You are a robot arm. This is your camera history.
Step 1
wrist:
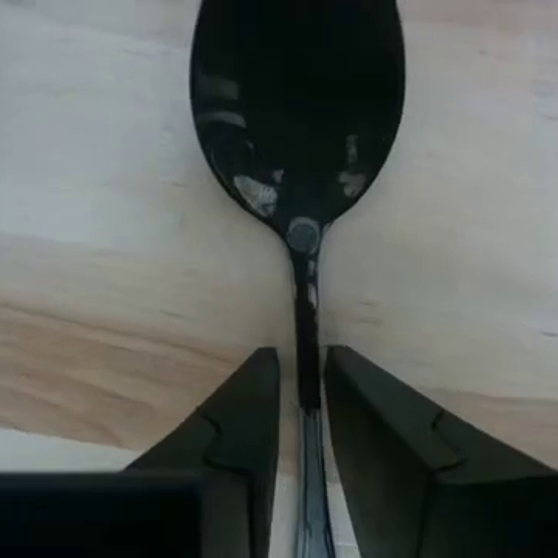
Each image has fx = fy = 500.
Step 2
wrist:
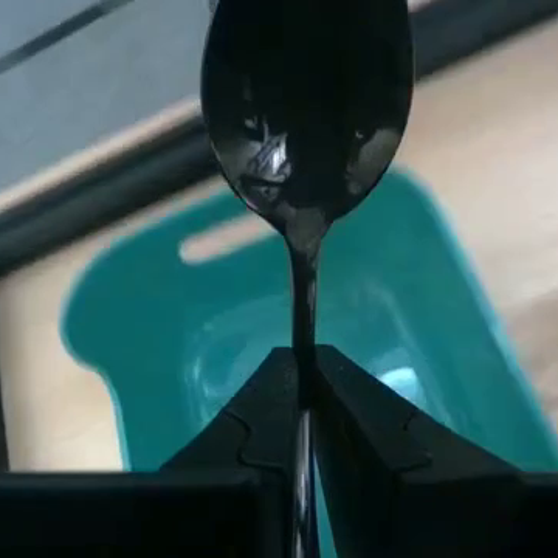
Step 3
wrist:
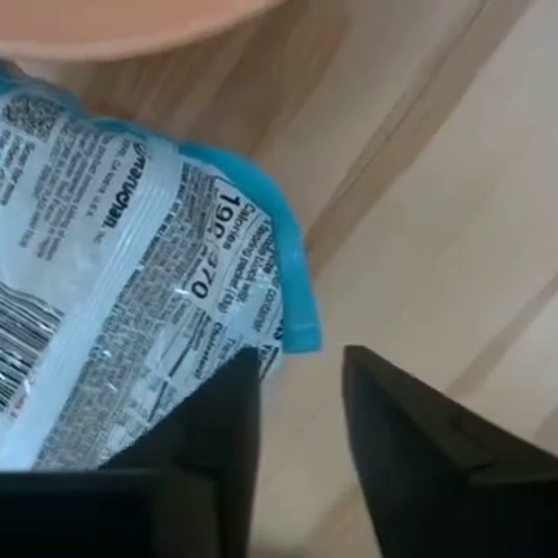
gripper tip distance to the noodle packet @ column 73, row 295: 2.4 inches
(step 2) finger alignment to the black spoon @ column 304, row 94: Left: 0.1 inches / up: 2.2 inches
